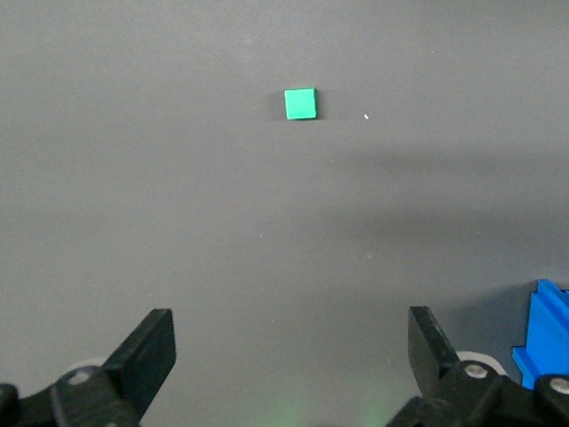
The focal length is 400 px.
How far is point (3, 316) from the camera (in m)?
0.63
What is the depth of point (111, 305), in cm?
61.7
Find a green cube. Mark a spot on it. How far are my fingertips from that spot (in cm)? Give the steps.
Where the fingertips would meet: pixel (292, 334), depth: about 16.4 cm
Green cube: pixel (299, 100), depth: about 50.3 cm
Ahead = object depth - fingertip depth = 50.3 - 16.4 = 33.9 cm
Right of the fingertips: about -1.3 cm
Down from the fingertips: about -16.4 cm
Total distance = sqrt(ahead^2 + right^2 + down^2) = sqrt(33.9^2 + (-1.3)^2 + (-16.4)^2) = 37.7 cm
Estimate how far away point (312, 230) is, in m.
0.57
